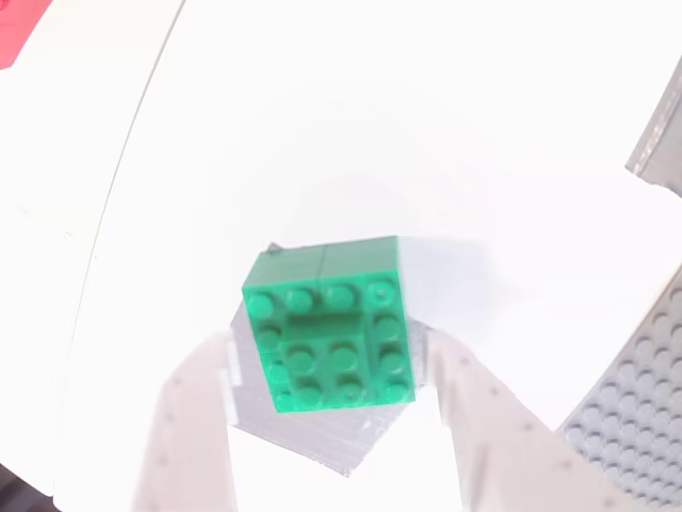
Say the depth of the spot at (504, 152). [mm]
125 mm.
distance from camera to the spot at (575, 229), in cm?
13.0 cm.
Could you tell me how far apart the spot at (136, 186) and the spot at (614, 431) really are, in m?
0.148 m.
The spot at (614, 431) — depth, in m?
0.150 m.
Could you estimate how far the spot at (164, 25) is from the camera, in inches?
4.5 in.
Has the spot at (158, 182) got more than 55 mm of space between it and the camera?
Yes.
